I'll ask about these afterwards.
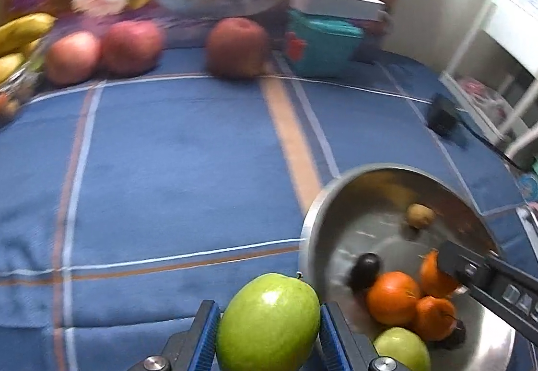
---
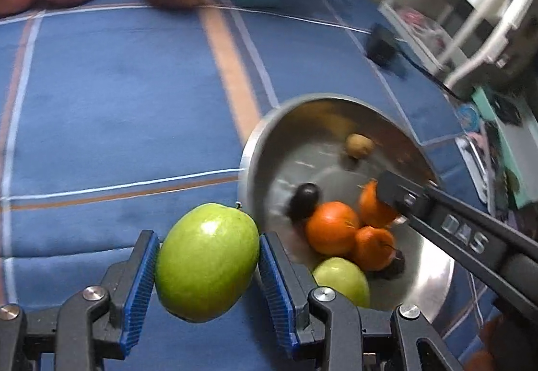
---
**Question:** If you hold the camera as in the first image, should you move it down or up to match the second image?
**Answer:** down

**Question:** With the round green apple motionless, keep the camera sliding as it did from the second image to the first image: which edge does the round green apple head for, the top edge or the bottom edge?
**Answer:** the bottom edge

